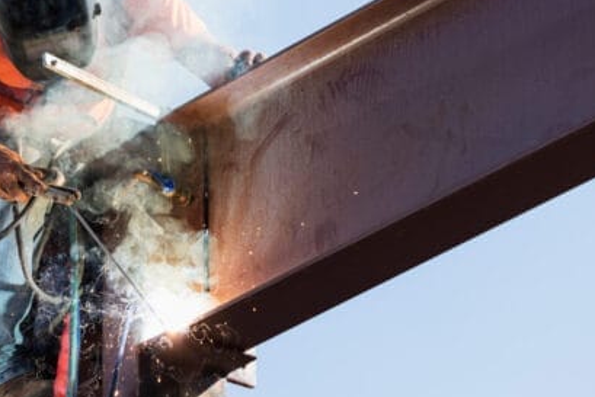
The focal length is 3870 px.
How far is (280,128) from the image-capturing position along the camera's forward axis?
9.71 metres

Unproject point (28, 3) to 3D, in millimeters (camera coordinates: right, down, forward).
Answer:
(-660, -478, 9484)

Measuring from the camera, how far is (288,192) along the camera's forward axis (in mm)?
9525

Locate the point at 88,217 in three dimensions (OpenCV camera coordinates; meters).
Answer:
(-0.54, 0.05, 9.97)

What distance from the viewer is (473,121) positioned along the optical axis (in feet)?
28.8

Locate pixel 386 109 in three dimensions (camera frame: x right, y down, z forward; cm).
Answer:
(21, -21, 924)

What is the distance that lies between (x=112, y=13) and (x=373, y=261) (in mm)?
1306

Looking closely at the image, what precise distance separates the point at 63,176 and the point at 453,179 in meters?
1.32

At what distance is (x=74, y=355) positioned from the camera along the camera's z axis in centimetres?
959

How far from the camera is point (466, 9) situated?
9.05 meters

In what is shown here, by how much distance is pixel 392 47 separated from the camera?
9.31 m

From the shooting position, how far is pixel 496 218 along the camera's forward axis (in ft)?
28.8

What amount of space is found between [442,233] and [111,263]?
4.00 feet

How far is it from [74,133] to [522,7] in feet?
5.09

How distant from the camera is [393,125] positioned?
30.1 ft

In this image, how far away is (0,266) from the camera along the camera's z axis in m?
9.97

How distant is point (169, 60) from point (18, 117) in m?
0.43

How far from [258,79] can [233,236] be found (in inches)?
16.5
